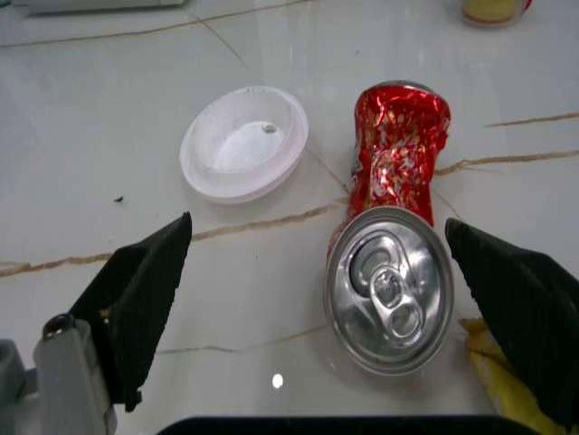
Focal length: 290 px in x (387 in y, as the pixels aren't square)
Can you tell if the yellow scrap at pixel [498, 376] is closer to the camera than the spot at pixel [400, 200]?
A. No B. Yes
B.
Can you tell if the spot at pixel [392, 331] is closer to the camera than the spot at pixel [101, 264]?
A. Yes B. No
A.
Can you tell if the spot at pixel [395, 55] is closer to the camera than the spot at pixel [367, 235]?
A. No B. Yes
A.
